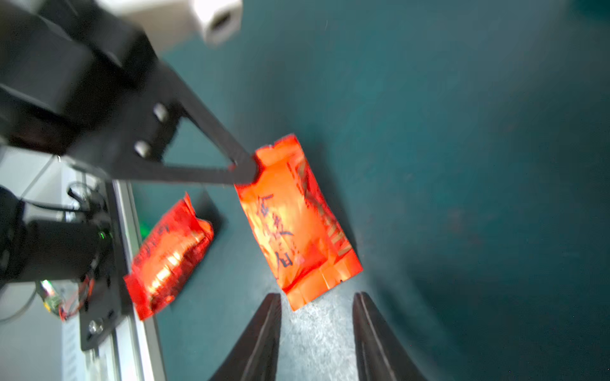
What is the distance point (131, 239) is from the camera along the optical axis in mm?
264

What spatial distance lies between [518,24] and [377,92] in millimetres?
106

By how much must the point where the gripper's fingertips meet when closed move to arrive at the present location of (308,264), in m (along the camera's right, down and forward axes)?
(-0.002, -0.002, 0.046)

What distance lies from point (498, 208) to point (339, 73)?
0.166 m

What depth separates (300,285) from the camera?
14.3cm

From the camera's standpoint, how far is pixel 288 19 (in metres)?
0.271

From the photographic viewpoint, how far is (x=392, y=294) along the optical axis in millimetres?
139

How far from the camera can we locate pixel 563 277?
4.37 inches

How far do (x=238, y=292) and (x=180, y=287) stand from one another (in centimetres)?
6.7

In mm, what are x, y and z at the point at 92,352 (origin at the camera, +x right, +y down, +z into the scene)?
(-238, 170, 233)

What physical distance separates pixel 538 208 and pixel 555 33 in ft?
0.388

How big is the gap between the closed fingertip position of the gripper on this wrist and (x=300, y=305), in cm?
5.4

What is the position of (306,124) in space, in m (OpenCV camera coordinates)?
(-0.004, -0.055, 0.208)

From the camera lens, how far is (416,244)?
5.58 inches

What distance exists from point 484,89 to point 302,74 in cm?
16.1

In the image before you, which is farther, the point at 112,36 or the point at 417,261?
the point at 417,261

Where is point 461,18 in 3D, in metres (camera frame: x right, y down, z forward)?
(0.125, -0.129, 0.177)

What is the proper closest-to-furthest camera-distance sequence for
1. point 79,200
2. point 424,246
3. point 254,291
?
point 424,246 < point 254,291 < point 79,200

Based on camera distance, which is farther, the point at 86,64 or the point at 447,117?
the point at 447,117

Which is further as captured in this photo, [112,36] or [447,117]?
[447,117]

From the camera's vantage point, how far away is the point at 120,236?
26.9 cm

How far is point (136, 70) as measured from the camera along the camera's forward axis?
0.105 meters

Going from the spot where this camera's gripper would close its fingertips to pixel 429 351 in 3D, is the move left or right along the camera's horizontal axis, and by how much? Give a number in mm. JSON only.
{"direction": "right", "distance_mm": 68}

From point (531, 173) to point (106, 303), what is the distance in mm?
390

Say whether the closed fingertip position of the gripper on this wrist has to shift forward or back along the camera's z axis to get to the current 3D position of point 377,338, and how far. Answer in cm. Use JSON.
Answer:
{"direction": "back", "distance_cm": 2.8}

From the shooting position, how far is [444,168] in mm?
149

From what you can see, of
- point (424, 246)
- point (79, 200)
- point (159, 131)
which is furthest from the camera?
point (79, 200)
